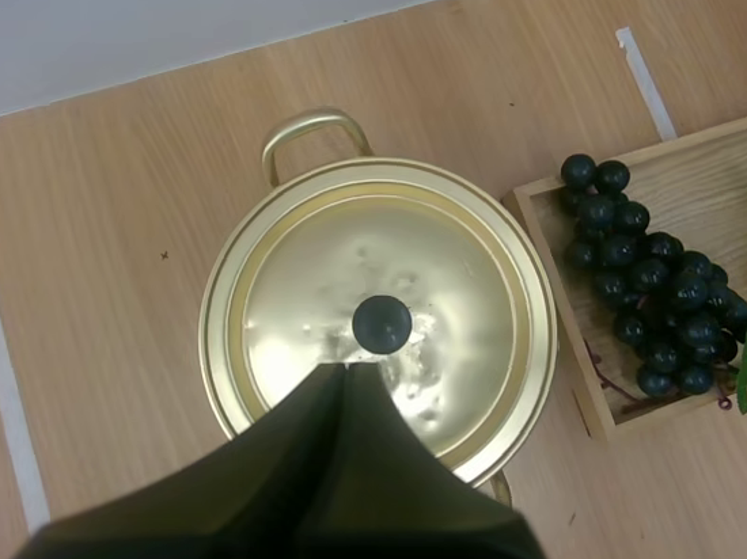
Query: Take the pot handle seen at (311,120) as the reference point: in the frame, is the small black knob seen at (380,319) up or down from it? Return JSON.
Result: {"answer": "down"}
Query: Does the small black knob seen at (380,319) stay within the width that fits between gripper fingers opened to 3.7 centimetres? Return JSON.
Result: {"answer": true}
